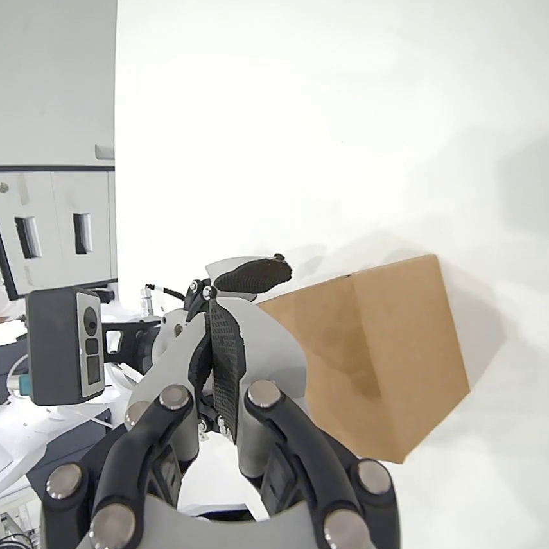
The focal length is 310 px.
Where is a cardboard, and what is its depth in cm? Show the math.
Position in the image: (375, 334)
Edge pixels: (347, 275), (401, 461)
Apparent size = √((401 - 347)² + (461 - 275)²) = 194 px
Physical size ≈ 8.1 cm
Distance = focal length · physical size / apparent size = 310 · 8.1 / 194 = 12.9 cm
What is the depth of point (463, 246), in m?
0.150
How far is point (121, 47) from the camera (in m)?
0.409
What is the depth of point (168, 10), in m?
0.310
